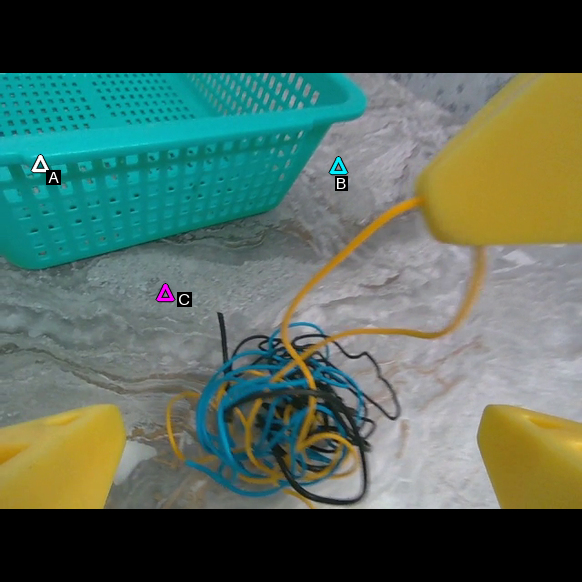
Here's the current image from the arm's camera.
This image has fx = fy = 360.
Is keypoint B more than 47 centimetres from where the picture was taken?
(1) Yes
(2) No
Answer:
2
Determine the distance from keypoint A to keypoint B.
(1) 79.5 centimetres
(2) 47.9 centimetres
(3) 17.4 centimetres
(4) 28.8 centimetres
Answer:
4
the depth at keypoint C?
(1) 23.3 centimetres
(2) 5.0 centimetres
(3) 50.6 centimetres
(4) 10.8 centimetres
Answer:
1
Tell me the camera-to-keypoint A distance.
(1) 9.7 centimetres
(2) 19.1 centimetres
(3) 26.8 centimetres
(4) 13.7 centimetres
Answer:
4
